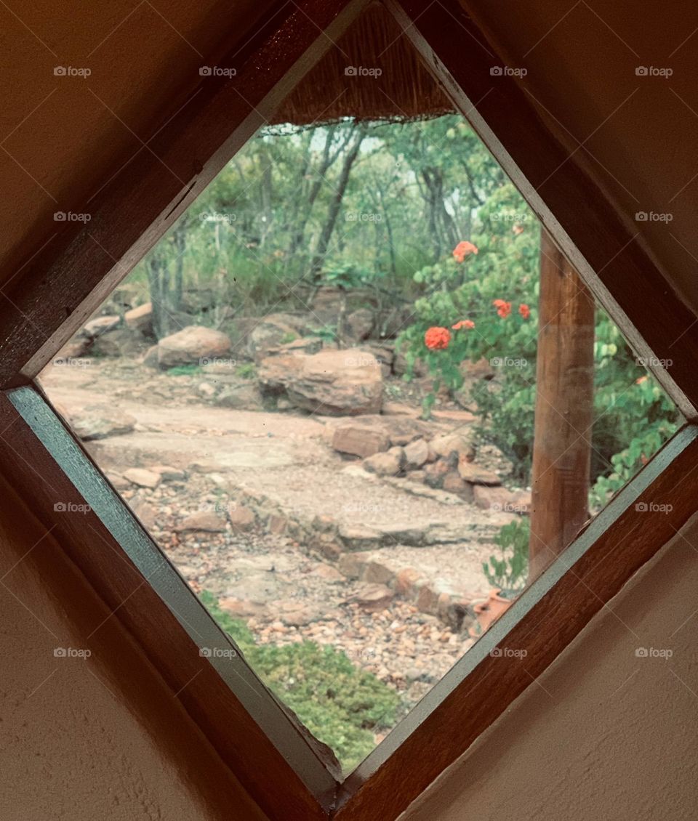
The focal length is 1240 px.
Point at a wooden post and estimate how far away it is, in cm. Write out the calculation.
Location: (560, 406)
Endpoints: (534, 579), (546, 232)
Size in pixels = √((546 - 534)² + (579 - 232)²) = 347 px
Real size ≈ 115.7 cm
Depth = focal length × real size / size in pixels = 1240 × 115.7 / 347 = 413.5 cm
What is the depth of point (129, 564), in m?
2.593
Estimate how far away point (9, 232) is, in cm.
259.6
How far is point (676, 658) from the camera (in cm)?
261.8
